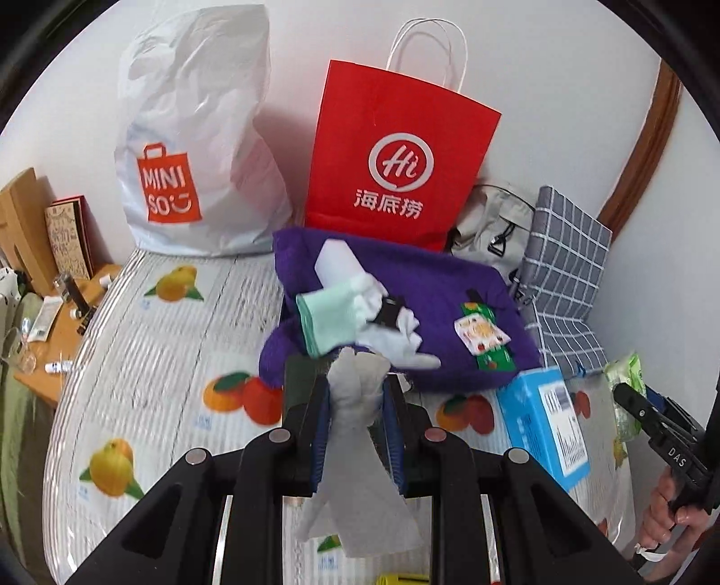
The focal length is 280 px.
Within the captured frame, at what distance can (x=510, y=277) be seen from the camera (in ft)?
1.443

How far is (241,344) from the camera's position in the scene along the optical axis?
0.929 ft

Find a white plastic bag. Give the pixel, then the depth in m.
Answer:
[192, 148], 0.202 m

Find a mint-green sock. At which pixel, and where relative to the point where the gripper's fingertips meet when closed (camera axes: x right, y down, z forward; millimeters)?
(333, 315), offset (-23, -32, 154)

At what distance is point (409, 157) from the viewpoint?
31.1 centimetres

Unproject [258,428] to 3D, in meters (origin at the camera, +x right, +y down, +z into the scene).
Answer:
(-0.091, 0.109, 0.233)

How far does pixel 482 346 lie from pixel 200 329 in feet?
1.138

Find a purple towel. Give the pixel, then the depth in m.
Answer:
(431, 291), 0.403 m

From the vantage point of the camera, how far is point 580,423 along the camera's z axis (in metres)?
0.310

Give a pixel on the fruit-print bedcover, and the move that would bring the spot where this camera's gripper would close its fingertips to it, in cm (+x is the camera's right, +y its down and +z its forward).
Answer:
(157, 382), offset (-20.7, 3.8, 9.8)

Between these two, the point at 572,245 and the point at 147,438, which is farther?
the point at 572,245

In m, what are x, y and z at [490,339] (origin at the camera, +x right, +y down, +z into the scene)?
(0.180, 0.035, 0.339)

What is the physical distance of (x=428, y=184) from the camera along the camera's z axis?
1.118ft

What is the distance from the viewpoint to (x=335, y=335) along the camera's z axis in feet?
0.947

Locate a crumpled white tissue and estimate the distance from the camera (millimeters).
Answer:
[358,405], 117 millimeters

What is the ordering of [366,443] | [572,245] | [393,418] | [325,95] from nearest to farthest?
[393,418] < [366,443] < [325,95] < [572,245]

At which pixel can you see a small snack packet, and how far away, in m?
(483, 338), 0.341 m

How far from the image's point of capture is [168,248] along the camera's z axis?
0.320 metres

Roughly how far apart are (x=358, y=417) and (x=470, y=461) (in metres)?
0.063

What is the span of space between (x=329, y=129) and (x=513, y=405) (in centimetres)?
40.0

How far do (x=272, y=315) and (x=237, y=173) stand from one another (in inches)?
6.61

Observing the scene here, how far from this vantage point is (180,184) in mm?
229

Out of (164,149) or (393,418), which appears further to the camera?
(164,149)
